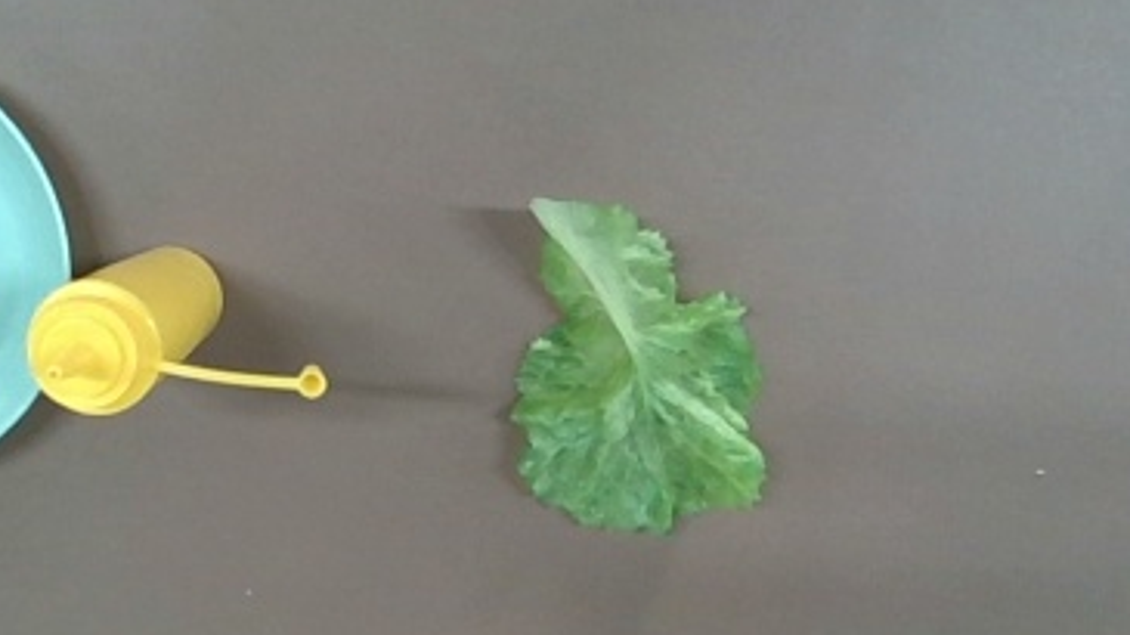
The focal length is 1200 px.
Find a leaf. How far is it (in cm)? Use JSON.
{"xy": [642, 388], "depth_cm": 53.7}
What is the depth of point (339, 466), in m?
0.568
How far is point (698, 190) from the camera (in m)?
0.538
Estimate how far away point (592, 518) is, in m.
0.565
